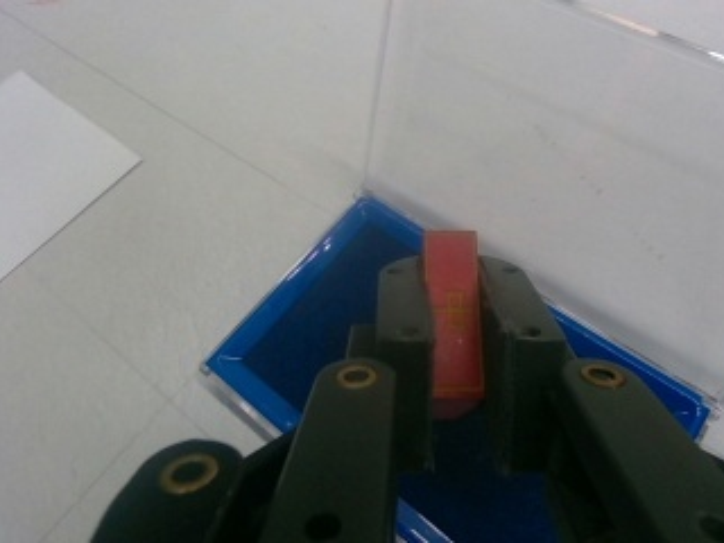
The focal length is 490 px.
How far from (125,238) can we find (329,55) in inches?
5.12

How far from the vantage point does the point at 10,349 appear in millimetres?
198

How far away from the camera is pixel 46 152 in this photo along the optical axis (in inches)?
9.64

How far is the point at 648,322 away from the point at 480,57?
146 millimetres

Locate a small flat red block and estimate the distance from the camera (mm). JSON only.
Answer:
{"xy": [451, 265], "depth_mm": 101}

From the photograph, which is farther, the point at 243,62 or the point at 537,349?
the point at 243,62

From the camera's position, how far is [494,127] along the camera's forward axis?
0.212 metres

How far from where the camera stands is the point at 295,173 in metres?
0.217

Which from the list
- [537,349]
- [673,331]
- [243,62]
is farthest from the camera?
[243,62]

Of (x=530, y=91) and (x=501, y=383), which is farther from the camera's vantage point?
(x=530, y=91)

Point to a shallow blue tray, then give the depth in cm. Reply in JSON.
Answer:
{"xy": [292, 329], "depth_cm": 16.6}

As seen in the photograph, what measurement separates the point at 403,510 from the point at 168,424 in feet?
0.289

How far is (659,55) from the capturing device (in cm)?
21.7

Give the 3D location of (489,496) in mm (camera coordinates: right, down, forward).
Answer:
(36, 63, 134)

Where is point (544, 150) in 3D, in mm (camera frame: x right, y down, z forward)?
(77, -51, 202)

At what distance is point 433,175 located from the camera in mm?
205

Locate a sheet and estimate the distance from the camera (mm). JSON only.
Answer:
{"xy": [5, 184], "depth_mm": 239}

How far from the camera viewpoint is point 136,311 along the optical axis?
197 mm

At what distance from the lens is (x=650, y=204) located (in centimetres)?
18.3

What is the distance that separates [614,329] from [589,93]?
112 mm
